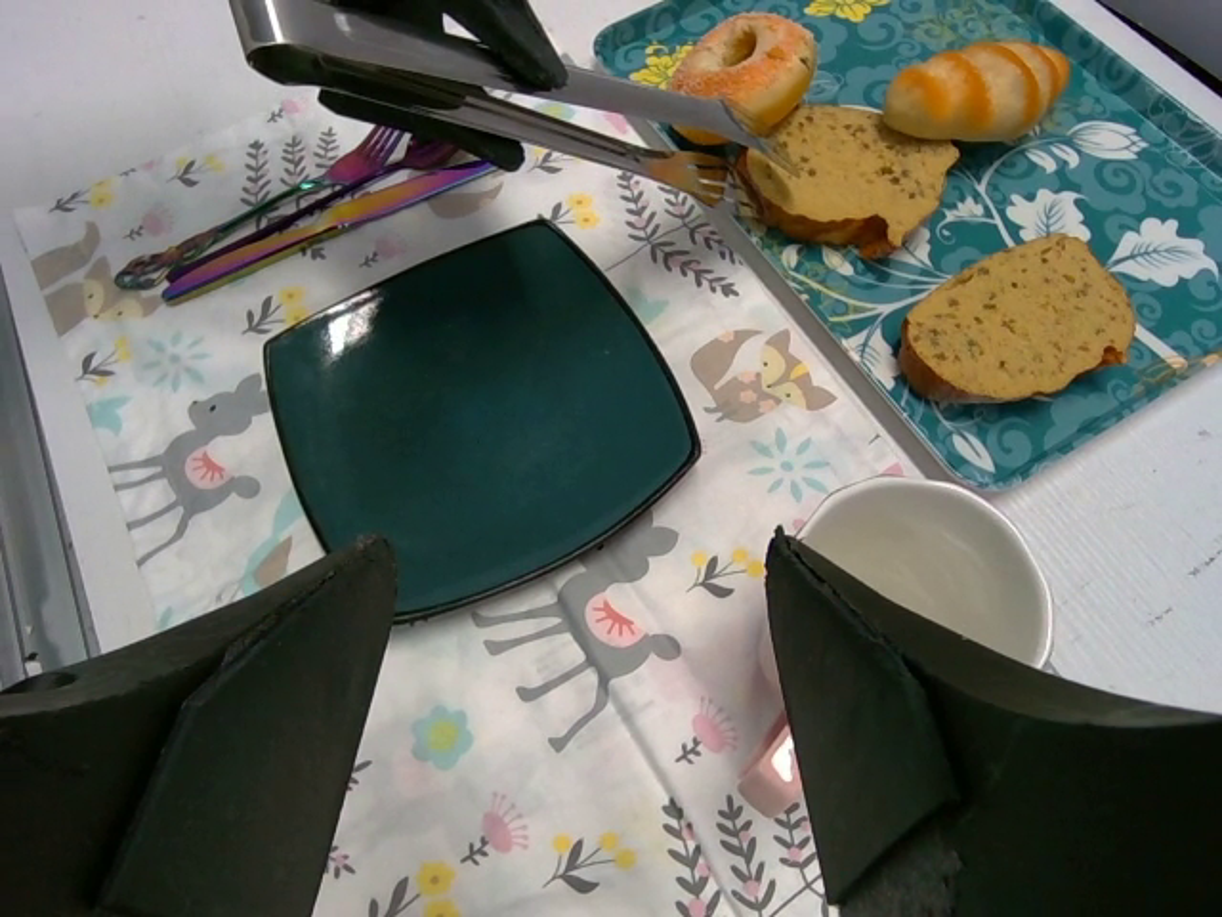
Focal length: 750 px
> Planning a pinch grasp on the dark teal plate: how wide is it (mm)?
Approx. 188 mm.
> Planning a pinch grasp on the striped bun: how wide is it (mm)?
Approx. 55 mm.
> From end to end, how long is the oval bread slice (mm)?
Approx. 116 mm.
> Let me check the distance from the glazed donut located at column 745, row 58 to the teal flowered tray located at column 1146, row 211. (Unit: mm)
Approx. 244 mm.
> For the pink cup and the glazed donut, whose distance to the camera is larger?
The glazed donut.
> What distance is the dark teal plate from the camera at (mm)?
Approx. 374 mm.
